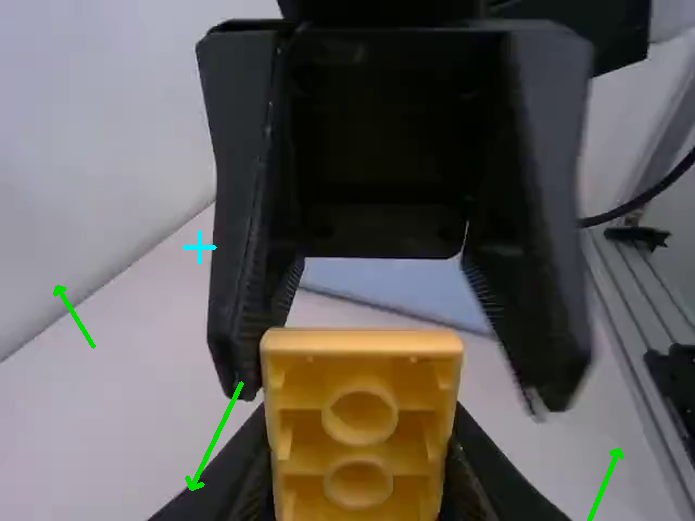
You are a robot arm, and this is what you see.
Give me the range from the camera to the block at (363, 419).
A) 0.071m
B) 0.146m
A
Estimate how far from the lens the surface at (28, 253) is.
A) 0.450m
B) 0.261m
A
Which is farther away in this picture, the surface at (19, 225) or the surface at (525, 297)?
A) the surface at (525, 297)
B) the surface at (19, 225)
B
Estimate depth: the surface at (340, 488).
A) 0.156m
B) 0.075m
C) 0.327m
B
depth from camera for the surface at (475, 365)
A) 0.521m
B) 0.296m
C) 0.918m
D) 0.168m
A
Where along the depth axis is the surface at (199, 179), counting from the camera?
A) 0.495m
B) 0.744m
B
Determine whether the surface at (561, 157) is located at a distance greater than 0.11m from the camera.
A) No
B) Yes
A
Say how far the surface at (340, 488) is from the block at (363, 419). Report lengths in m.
0.015m
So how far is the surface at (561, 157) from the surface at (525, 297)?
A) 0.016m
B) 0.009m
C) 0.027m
C
